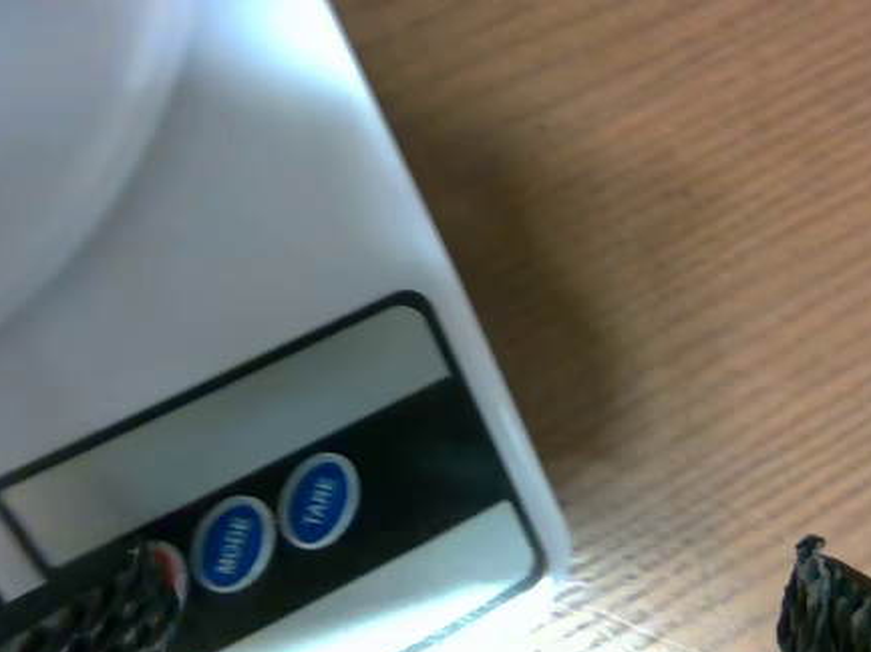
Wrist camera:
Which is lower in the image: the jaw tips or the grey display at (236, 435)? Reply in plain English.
In the image, the jaw tips appear lower than the grey display at (236, 435).
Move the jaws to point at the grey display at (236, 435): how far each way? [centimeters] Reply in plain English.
That's 3.6 centimeters to the left and 2.0 centimeters up.
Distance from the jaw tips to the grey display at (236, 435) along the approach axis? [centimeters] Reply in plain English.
1.1 centimeters from the fingertips.
